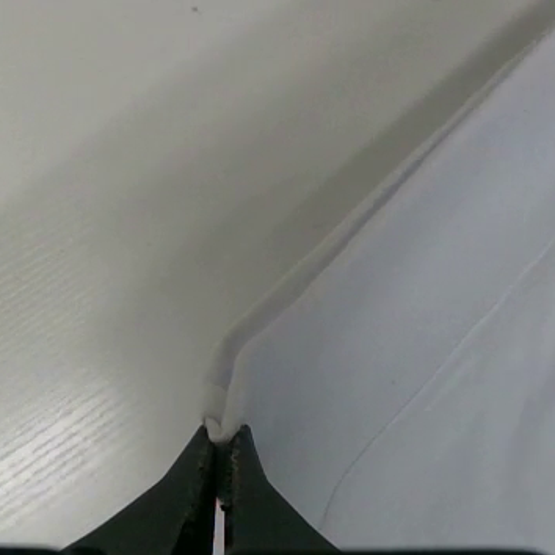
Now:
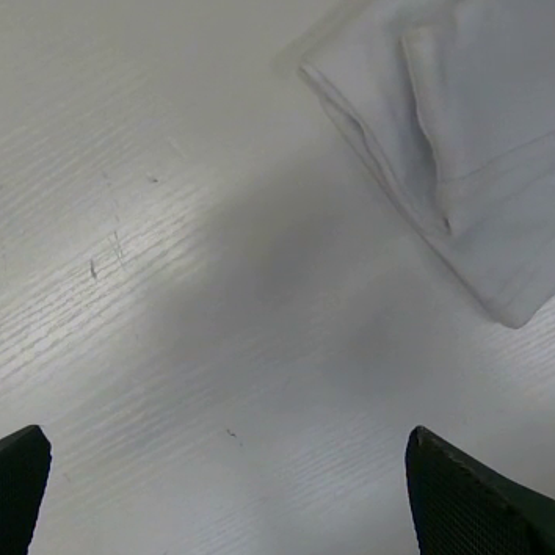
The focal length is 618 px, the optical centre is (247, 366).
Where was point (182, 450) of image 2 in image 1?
out of view
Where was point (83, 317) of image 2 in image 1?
out of view
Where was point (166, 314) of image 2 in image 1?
out of view
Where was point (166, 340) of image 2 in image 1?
out of view
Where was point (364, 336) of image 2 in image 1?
out of view
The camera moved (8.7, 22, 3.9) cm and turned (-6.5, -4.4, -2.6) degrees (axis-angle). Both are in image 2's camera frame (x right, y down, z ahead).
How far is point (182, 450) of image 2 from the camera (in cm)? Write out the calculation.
In image 1: out of view, so can't triangulate
Depth by eye ≈ 30.5 cm
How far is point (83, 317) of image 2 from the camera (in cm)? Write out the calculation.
In image 1: out of view, so can't triangulate
Depth by eye ≈ 28.9 cm
